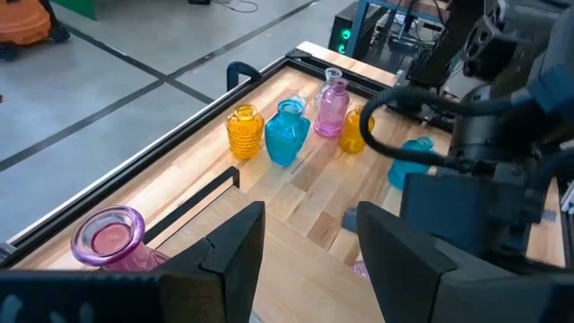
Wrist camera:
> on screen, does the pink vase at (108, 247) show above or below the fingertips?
Below.
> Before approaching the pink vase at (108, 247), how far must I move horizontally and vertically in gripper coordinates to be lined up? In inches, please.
4.0in to the left / 1.4in down.
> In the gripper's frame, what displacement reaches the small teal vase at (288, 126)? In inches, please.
0.5in to the left / 2.3in down / 16.2in forward.
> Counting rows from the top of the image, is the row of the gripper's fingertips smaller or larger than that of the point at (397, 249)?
Smaller.
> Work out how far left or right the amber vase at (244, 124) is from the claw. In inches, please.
3.6in to the left.
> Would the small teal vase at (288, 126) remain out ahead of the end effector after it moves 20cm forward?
Yes.
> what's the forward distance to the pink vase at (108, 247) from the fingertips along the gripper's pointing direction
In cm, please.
2.7cm.
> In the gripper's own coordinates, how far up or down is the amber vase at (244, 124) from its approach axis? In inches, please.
2.3in down.
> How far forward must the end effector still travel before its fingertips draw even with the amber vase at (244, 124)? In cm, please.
42.6cm.
